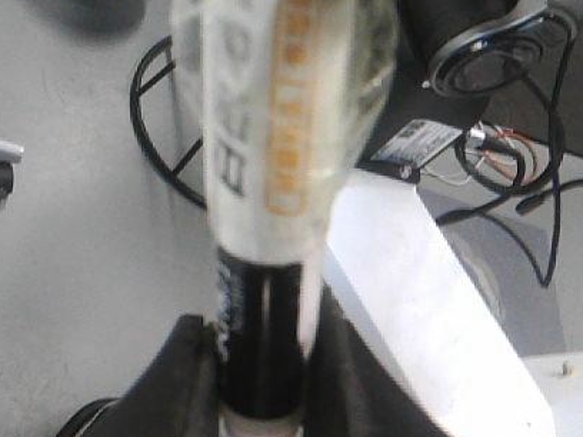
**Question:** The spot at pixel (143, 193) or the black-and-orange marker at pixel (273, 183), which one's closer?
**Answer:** black-and-orange marker at pixel (273, 183)

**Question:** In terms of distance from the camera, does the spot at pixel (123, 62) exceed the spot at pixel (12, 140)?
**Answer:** yes

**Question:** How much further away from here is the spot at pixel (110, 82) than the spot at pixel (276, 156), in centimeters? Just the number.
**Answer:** 129

